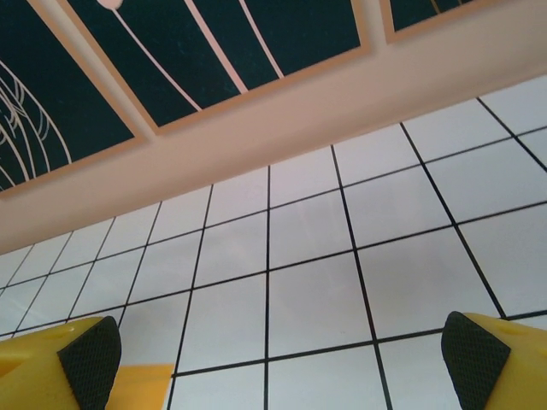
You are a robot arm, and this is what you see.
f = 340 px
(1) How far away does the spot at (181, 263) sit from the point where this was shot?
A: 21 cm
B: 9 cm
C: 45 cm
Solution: C
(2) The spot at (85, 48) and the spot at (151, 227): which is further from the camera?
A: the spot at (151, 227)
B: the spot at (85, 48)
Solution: A
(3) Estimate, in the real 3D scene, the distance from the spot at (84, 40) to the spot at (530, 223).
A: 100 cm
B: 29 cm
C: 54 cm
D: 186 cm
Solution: C
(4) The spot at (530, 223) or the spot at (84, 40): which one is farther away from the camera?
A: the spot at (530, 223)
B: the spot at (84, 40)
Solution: B
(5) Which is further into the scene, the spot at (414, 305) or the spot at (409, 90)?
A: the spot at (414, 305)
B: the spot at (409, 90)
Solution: B
